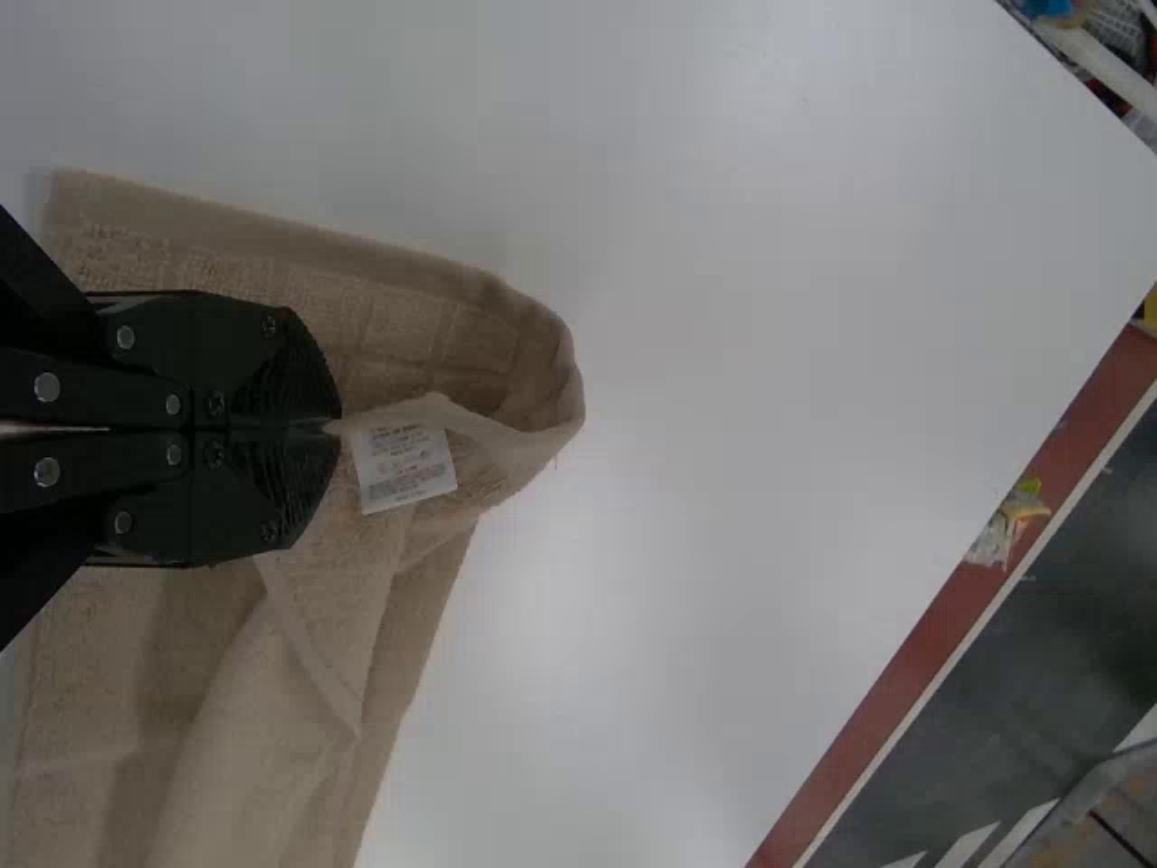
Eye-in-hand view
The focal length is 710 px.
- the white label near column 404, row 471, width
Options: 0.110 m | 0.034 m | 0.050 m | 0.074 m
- 0.034 m
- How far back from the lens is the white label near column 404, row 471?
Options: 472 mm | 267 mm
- 267 mm
